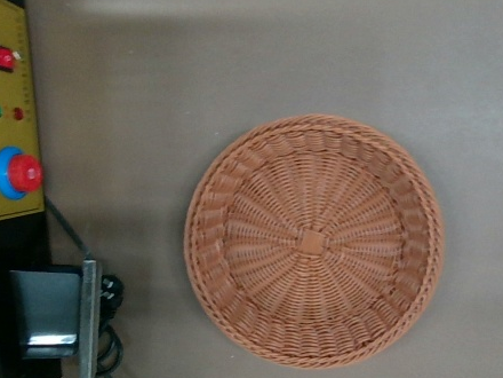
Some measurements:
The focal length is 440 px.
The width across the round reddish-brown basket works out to 29.0 cm.
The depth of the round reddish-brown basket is 53.9 cm.
